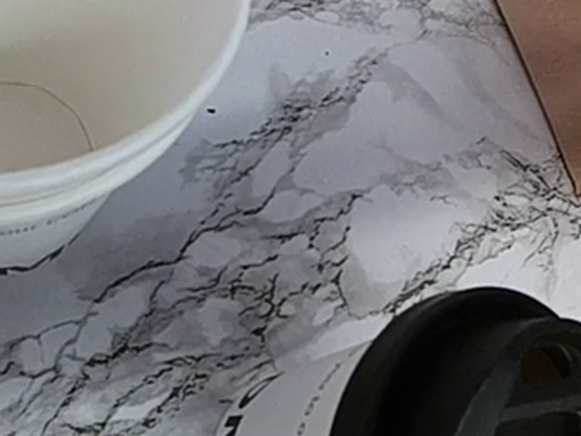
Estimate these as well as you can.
### I need to know: is the spot at pixel [90, 301] over 31 cm from the camera? Yes or no?
No

### depth check: the spot at pixel [462, 296] vs the spot at pixel [516, 0], which is farther
spot at pixel [516, 0]

### Need depth of the spot at pixel [172, 208] from the camera. [centimeters] A rough figure will do. Just the number.
22

### Depth check: is the spot at pixel [315, 218] in front of the spot at pixel [142, 218] from the camera's point of view? Yes or no?
No

### how far away is the spot at pixel [275, 336] from the camera in this shot
[centimeters] A rough figure will do. Just the number.
22

